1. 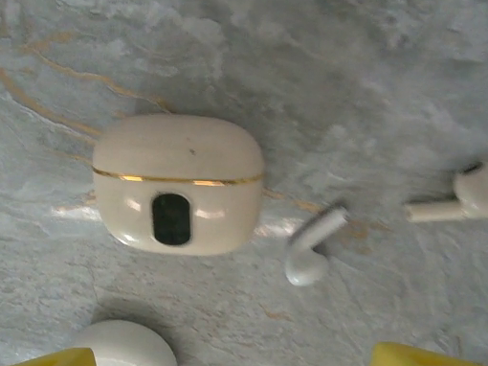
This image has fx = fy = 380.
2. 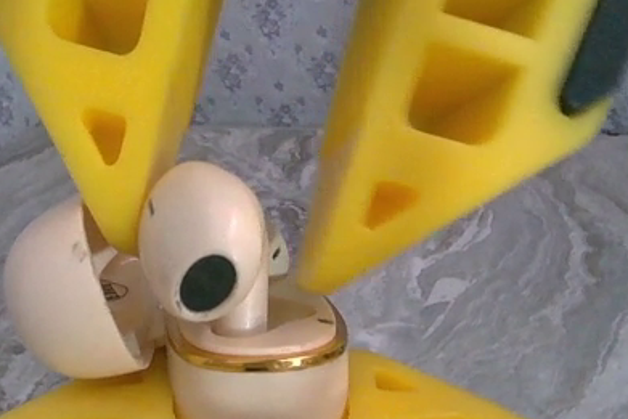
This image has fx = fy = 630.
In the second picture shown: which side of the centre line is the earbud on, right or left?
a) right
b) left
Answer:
b
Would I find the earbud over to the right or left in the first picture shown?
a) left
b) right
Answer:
b
